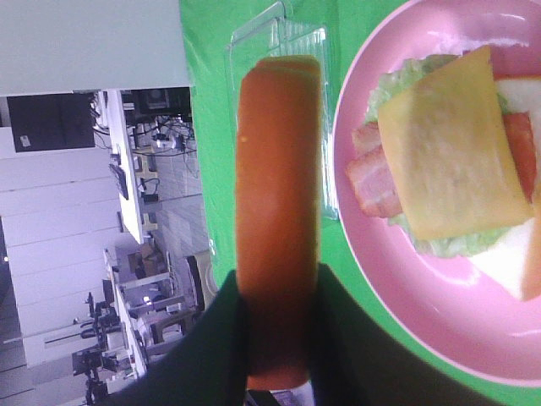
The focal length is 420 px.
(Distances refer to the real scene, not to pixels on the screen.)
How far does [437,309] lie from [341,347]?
209 millimetres

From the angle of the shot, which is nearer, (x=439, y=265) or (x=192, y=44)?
(x=439, y=265)

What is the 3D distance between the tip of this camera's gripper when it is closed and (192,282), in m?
2.038

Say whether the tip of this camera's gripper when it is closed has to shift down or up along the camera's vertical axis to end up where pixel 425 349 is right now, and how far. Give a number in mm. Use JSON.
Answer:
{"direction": "down", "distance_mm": 78}

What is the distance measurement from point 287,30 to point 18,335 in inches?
225.91

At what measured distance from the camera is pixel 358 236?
1.036ft

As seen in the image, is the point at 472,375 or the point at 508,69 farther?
the point at 472,375

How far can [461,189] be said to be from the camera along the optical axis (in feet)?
0.709

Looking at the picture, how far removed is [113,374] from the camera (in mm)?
4334

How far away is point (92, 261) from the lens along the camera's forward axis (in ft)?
17.148

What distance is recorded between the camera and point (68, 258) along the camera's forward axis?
16.766 ft

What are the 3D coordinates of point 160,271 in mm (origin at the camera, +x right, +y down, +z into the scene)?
(-1300, 990, 4991)

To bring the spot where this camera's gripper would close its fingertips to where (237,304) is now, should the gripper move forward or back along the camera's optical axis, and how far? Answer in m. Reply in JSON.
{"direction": "back", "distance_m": 0.027}

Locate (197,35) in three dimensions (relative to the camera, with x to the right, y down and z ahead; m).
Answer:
(-0.116, -0.241, 0.671)

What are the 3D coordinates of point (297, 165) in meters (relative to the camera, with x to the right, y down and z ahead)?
(0.006, -0.005, 0.086)

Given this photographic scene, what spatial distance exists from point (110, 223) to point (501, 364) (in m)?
5.499

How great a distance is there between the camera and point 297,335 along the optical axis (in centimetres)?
9.3

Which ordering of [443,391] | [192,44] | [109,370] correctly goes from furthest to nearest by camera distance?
[109,370] → [192,44] → [443,391]

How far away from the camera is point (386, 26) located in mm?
254

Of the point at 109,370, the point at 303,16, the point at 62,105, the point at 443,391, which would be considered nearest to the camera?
the point at 443,391

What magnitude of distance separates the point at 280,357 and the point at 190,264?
2.059 metres

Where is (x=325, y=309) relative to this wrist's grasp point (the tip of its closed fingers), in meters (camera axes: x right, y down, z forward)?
(0.012, -0.005, -0.029)

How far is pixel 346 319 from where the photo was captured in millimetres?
89

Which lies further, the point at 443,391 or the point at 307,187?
the point at 307,187

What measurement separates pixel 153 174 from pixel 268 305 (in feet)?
16.266

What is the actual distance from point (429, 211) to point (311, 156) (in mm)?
170

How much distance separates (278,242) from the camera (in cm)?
8.9
